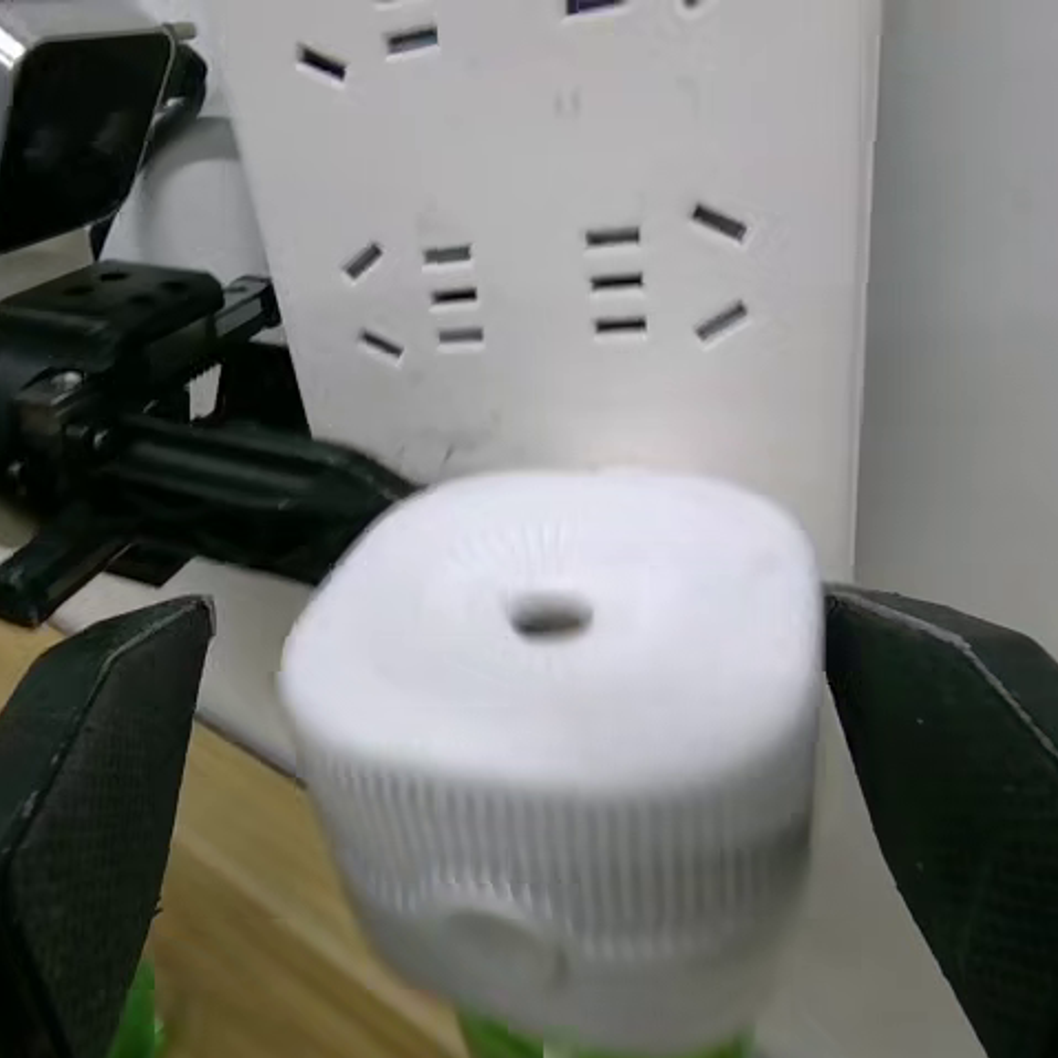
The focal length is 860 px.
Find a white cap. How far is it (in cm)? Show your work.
Position in the image: (553, 679)
Edge pixels: (298, 735), (811, 775)
Size in pixels = √((811 - 298)² + (775 - 735)²) = 515 px
Physical size ≈ 5.2 cm
Depth = focal length · physical size / size in pixels = 860 · 5.2 / 515 = 8.7 cm
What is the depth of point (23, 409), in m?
0.154
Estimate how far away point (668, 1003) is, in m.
0.086
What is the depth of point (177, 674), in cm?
8.8
